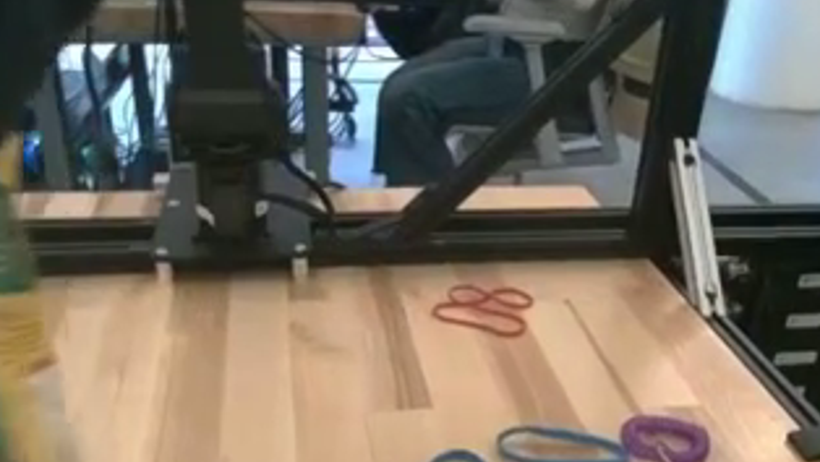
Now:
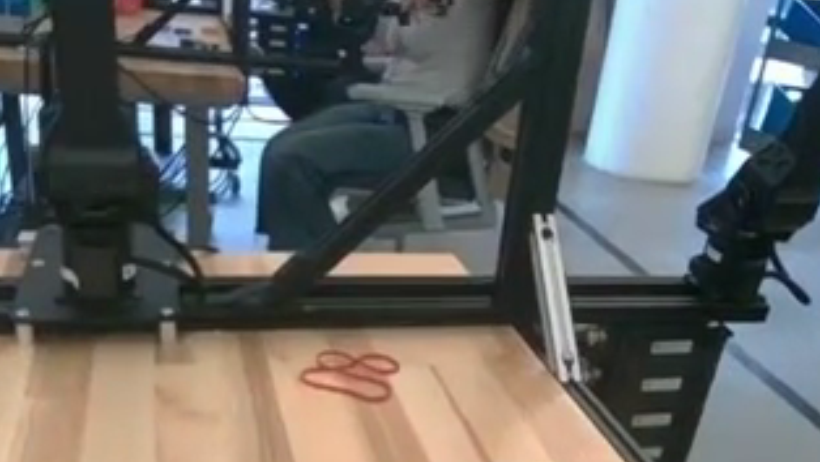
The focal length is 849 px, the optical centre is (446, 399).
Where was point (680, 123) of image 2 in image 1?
[814, 47]
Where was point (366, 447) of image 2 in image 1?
[502, 382]
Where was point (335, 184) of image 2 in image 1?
[451, 121]
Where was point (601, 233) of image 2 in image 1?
[726, 165]
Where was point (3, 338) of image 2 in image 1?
[144, 276]
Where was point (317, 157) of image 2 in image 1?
[433, 95]
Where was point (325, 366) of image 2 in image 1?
[457, 301]
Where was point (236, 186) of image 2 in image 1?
[352, 128]
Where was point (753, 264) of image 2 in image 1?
out of view
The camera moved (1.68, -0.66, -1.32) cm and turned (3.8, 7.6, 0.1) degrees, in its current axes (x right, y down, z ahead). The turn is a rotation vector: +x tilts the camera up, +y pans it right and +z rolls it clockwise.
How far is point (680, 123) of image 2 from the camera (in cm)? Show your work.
In image 1: (814, 47)
Lens distortion: small
Without the rotation = (814, 47) rotated by (-3.8, -7.6, -0.1) degrees = (679, 125)
Shift in y = 125 - 123 = 2 px, too small to triangulate
Depth ≈ 404.1 cm
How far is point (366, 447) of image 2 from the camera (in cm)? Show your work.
In image 1: (502, 382)
Lens distortion: small
Without the rotation = (502, 382) rotated by (-3.8, -7.6, -0.1) degrees = (389, 438)
Shift in x = 389 - 366 = 23 px
Pixels from centre = 389 - 446 = -57 px
Depth = (focal length * move right - pixels from centre * move ahead) / shift = (849 * 1.68 - (-57) * (-1.32)) / 23 = (1426.32 - 75.24) / 23 = 1351.08 / 23 = 58.7 cm
